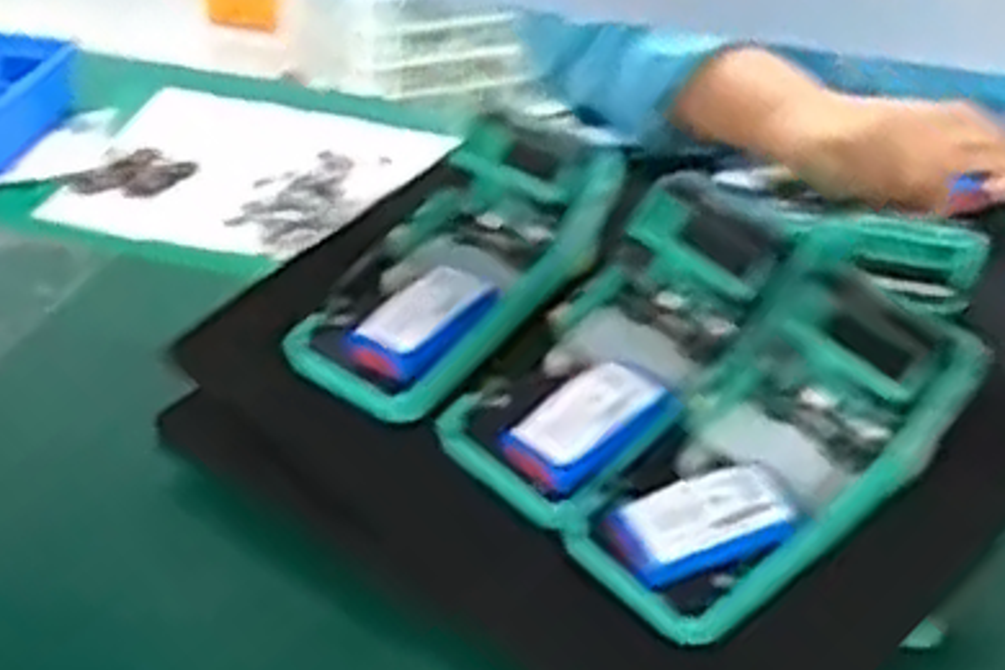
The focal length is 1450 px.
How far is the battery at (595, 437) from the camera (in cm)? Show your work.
Endpoints: (522, 476), (642, 372)
True span ≈ 6.8 cm
Span in the image = √((642 − 522)² + (476 − 372)²) = 159 px
Depth = focal length × true span ÷ span in the image = 1450 × 6.8 ÷ 159 = 62.0 cm
